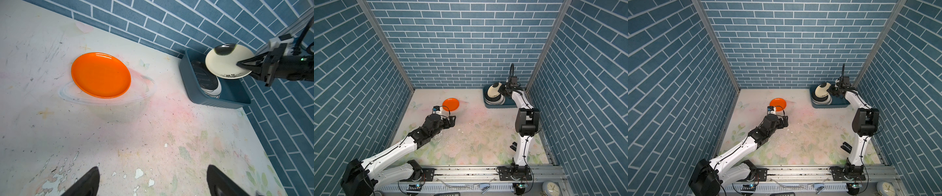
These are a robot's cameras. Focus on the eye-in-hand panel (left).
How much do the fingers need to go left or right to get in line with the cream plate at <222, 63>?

Right by 26.3 cm

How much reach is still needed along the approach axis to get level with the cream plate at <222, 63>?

36.3 cm

